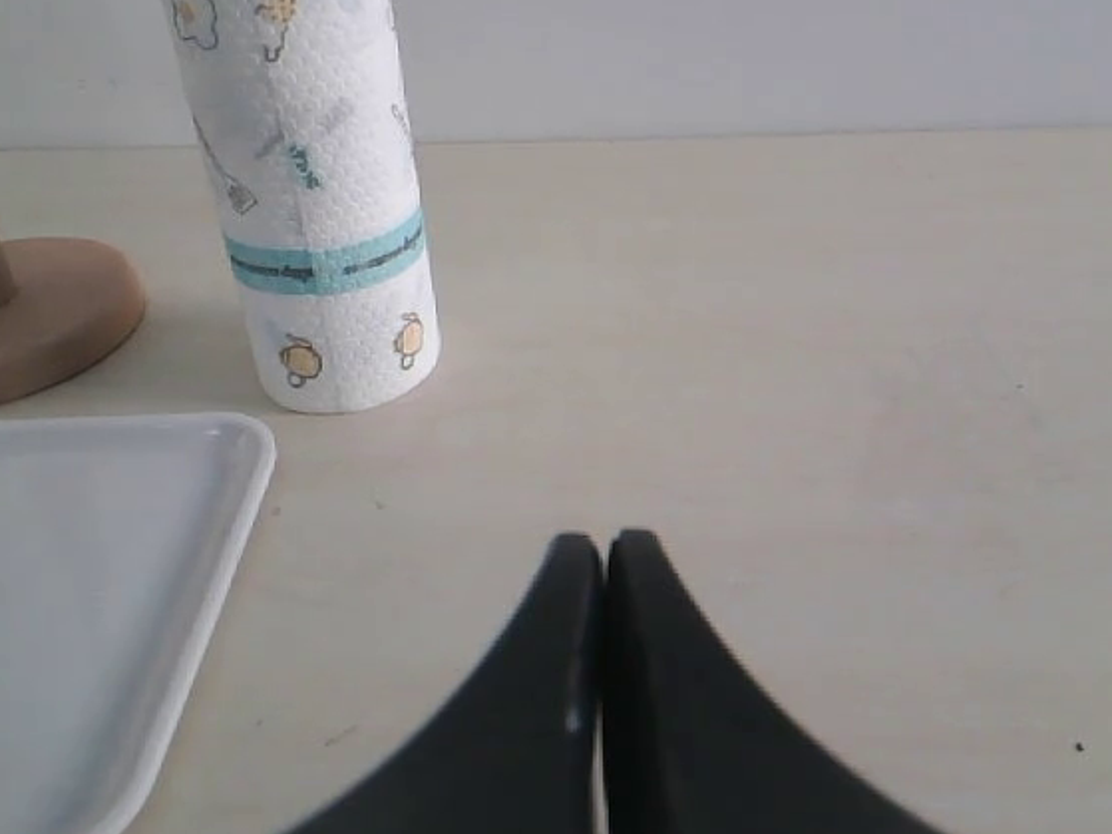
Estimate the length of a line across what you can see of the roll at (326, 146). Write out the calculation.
True span ≈ 7.8 cm
Endpoints: (205, 164), (411, 134)
Apparent span = √((411 − 205)² + (164 − 134)²) = 208 px
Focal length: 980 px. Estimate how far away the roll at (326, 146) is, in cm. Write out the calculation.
Distance = focal length × true span ÷ apparent span = 980 × 7.8 ÷ 208 = 36.8 cm
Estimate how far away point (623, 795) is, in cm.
9.0
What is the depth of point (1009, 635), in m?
0.33
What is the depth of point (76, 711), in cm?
31.0
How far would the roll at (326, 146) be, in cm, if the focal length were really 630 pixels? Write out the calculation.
Distance = focal length × true span ÷ apparent span = 630 × 7.8 ÷ 208 = 23.6 cm
